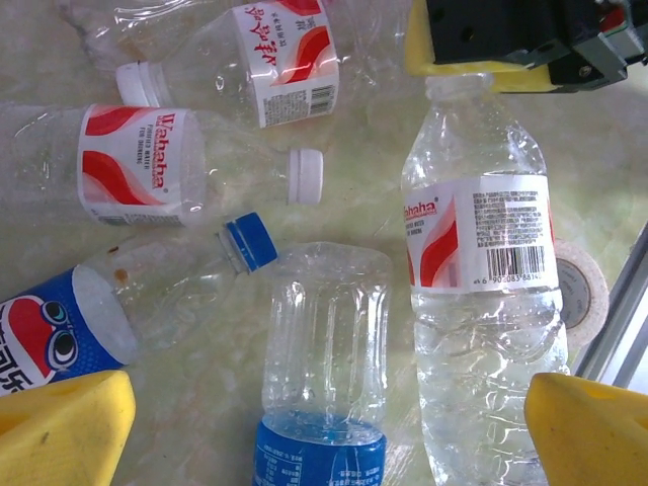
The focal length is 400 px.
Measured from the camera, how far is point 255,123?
26.5 centimetres

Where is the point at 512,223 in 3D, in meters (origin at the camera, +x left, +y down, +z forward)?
(-0.080, -0.008, 0.167)

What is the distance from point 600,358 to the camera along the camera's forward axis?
10.67 inches

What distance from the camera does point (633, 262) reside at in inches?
11.28

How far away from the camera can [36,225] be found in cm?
24.2

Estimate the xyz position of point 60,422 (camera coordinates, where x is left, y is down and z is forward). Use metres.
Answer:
(0.046, 0.031, 0.068)

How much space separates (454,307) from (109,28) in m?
0.284

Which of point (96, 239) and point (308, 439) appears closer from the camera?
point (308, 439)

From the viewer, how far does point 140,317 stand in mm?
185

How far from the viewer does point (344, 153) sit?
27.3 centimetres

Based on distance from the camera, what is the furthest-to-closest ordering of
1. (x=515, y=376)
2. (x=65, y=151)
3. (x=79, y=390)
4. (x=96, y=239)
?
(x=96, y=239), (x=65, y=151), (x=515, y=376), (x=79, y=390)

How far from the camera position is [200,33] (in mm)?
228

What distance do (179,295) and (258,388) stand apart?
0.275 ft

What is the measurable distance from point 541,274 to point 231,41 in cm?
19.8

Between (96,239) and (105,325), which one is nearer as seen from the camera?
(105,325)

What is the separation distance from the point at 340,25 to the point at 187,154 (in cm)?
16.7

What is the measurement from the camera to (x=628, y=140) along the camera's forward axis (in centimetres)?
30.1

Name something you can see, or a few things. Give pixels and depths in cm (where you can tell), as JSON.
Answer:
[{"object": "blue-label bottle", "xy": [324, 354]}, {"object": "red-label bottle", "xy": [476, 303], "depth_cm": 17.0}]
